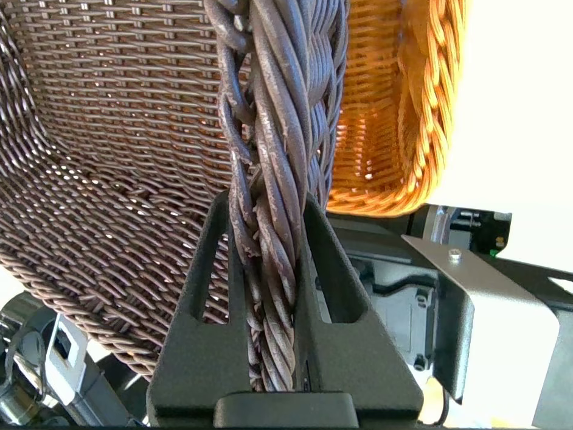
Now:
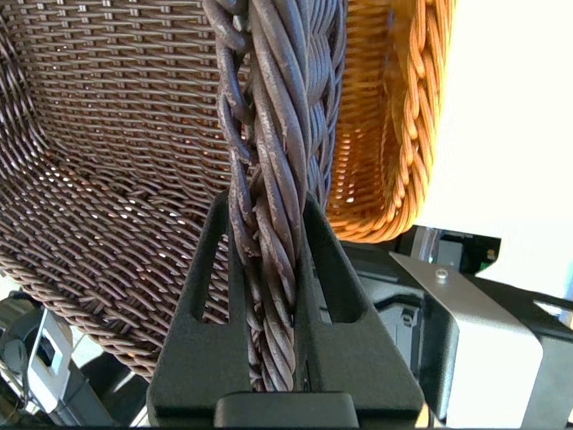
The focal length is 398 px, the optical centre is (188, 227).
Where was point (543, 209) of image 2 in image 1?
[551, 185]
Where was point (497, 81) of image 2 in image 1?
[503, 59]
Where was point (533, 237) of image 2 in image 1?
[542, 212]
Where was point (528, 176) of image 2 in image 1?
[536, 152]
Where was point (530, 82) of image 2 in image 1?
[537, 59]
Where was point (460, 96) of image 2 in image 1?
[466, 76]
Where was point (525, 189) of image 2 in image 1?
[533, 165]
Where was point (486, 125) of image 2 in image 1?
[493, 103]
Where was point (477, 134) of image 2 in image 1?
[484, 112]
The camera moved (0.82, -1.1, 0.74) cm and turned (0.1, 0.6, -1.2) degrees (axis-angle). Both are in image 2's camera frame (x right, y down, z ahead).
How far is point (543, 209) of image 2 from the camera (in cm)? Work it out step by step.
In image 1: (551, 185)
Lens distortion: too large to triangulate
Estimated depth ≈ 24.6 cm
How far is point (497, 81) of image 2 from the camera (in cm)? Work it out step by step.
In image 1: (503, 59)
Lens distortion: too large to triangulate
Estimated depth ≈ 22.7 cm
